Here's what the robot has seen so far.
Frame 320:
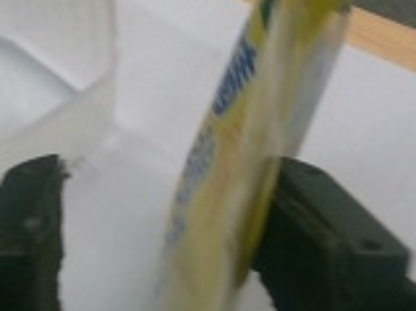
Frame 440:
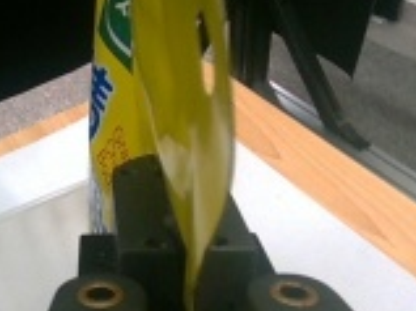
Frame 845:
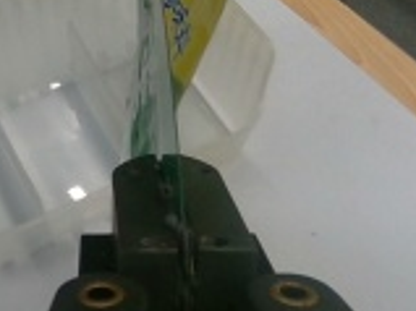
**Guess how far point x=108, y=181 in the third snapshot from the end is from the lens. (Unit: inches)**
About 11.1 in.

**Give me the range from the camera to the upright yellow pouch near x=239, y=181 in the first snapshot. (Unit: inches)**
About 3.7 in.

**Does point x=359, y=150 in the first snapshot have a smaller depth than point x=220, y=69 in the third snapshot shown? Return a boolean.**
True

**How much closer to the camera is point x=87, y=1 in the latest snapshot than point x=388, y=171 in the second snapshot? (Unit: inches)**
37.7 in.

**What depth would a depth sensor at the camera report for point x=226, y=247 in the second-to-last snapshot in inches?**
About 3.2 in.

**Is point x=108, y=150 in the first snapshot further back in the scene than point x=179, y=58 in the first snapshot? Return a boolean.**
False

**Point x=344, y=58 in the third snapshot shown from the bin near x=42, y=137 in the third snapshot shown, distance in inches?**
About 9.9 in.

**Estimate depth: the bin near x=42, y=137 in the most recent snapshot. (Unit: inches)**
About 16.1 in.

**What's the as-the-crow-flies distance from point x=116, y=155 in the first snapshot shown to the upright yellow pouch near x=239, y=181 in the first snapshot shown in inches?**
About 8.2 in.

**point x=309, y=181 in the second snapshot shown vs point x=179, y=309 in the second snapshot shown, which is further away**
Point x=309, y=181 in the second snapshot shown.

